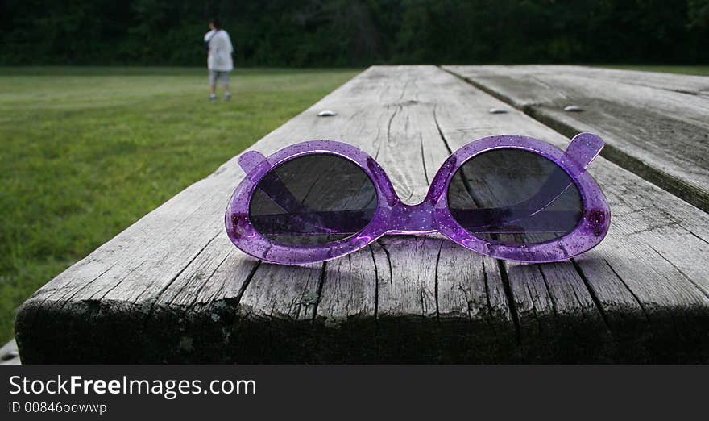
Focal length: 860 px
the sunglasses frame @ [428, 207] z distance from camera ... 0.301 metres
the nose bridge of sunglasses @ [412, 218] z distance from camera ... 0.302 metres
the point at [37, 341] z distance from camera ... 0.268 metres
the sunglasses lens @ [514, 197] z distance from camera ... 0.321 metres
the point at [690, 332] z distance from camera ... 0.257 metres
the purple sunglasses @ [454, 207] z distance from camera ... 0.307 metres
